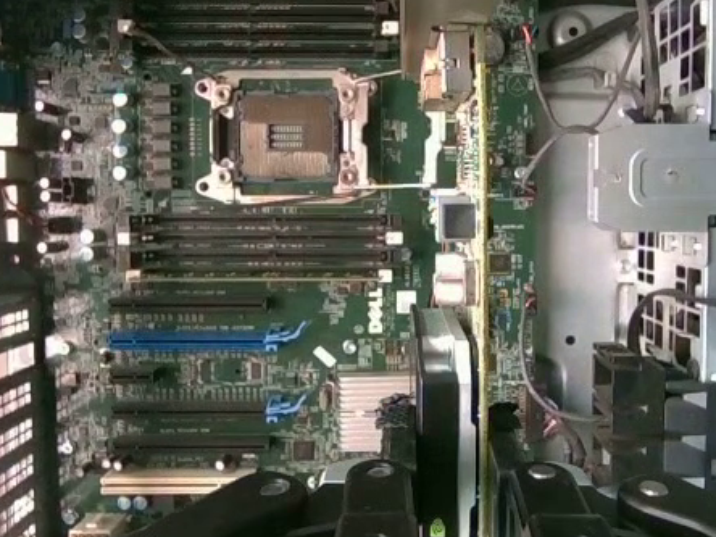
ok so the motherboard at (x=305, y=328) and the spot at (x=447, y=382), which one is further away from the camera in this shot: the motherboard
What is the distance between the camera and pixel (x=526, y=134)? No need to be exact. 14 in
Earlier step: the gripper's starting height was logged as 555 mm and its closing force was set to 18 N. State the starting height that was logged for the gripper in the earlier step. 555 mm
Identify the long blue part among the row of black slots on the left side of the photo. It is an expansion card slot on the motherboard.
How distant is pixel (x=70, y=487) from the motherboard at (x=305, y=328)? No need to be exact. 7 in
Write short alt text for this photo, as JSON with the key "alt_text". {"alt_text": "Overhead view inside an open desktop computer, with black gripper fingers at the bottom edge holding an upright circuit board"}
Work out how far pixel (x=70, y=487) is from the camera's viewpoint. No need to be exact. 15 in
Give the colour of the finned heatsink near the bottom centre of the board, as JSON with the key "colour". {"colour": "silver"}
